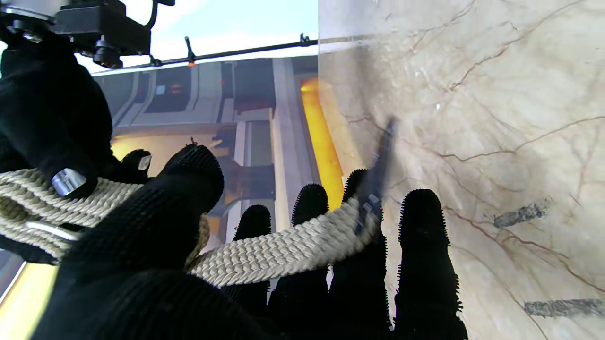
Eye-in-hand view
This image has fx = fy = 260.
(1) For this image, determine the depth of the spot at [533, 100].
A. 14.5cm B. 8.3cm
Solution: A
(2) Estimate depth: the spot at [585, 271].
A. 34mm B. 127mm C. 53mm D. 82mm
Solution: B
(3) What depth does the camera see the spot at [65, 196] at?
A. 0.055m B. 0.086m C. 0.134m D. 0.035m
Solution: C
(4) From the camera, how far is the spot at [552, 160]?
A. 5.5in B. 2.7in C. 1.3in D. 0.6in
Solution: A
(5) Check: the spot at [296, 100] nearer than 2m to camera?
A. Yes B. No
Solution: A
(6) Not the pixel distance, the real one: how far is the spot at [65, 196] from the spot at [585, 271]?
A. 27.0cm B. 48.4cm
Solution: A
